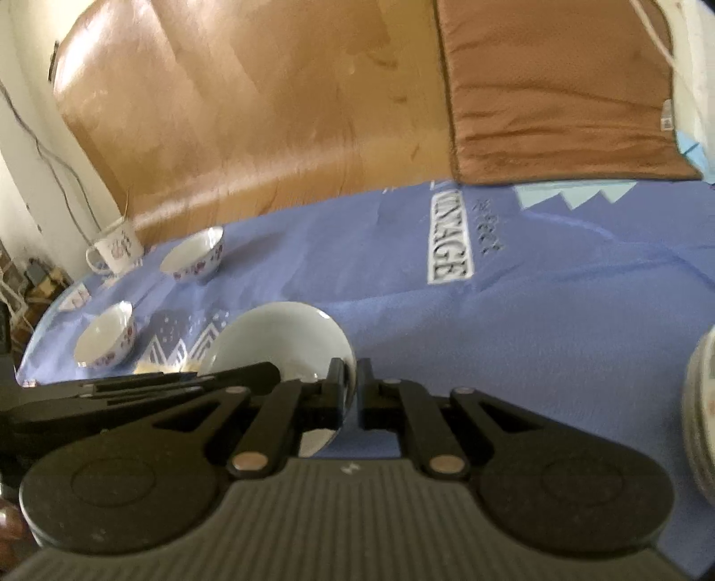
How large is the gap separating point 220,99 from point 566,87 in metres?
0.513

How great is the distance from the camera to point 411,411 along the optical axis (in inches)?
3.08

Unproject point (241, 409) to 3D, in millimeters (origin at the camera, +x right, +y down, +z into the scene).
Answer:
(-27, 32, 79)

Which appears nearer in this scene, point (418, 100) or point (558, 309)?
point (558, 309)

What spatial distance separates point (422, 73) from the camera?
0.373 metres

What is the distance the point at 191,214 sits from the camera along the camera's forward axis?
0.580 meters

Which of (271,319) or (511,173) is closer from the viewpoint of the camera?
(271,319)

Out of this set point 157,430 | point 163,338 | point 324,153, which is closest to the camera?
point 157,430

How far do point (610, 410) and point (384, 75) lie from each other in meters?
0.447

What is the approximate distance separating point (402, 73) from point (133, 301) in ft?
1.598

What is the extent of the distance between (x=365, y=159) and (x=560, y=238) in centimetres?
31.3

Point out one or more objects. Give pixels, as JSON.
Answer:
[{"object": "stacked plates", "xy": [702, 416]}]

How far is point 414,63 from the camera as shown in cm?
36.7

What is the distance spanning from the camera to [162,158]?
0.538m

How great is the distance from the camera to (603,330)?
15.7 cm

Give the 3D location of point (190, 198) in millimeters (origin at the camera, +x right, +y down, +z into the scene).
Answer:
(-304, -169, 580)

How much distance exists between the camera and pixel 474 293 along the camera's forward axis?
22.0cm

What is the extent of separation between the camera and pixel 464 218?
304mm
